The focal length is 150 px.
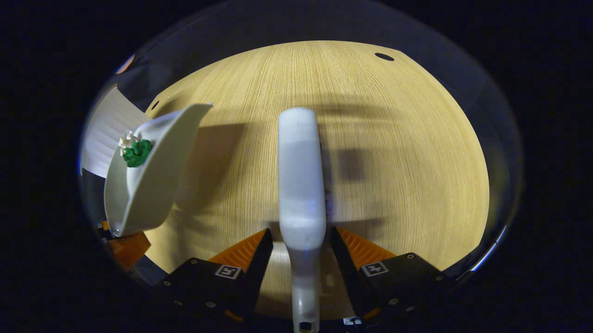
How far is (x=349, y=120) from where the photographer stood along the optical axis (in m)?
0.15
